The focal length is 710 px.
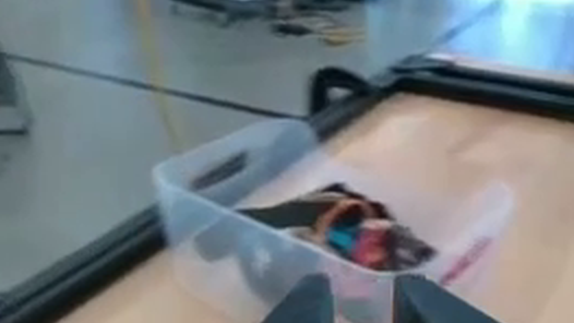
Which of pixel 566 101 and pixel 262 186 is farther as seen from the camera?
pixel 566 101

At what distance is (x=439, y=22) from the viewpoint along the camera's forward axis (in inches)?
174.99

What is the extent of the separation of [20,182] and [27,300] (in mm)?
2243

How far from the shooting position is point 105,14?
488.0 cm

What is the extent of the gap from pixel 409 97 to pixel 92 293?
0.47 m

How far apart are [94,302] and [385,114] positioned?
41.3cm

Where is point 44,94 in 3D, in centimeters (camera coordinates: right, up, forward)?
(-115.8, 31.7, 338.3)

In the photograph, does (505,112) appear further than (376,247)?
Yes

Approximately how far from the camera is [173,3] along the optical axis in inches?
200.06

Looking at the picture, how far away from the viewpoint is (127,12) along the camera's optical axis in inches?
194.71

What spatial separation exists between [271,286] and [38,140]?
105.79 inches

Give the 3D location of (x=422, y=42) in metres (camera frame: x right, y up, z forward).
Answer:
(0.784, 0.689, 4.110)

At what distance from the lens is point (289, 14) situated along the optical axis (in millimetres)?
4668

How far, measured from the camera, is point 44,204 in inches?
93.10

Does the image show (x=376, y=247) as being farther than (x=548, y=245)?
No

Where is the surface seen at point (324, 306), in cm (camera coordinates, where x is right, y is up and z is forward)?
(0.5, -1.9, 9.2)

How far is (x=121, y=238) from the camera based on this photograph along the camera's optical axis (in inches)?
19.24

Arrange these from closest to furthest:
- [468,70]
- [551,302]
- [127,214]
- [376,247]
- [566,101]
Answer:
1. [376,247]
2. [551,302]
3. [566,101]
4. [468,70]
5. [127,214]

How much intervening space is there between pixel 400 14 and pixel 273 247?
14.935 feet

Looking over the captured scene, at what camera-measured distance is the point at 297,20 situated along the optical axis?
457.9cm

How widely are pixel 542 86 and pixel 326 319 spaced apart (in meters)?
0.78

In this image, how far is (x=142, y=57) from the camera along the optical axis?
13.015 feet

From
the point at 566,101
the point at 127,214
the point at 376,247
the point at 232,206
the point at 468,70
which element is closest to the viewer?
the point at 376,247
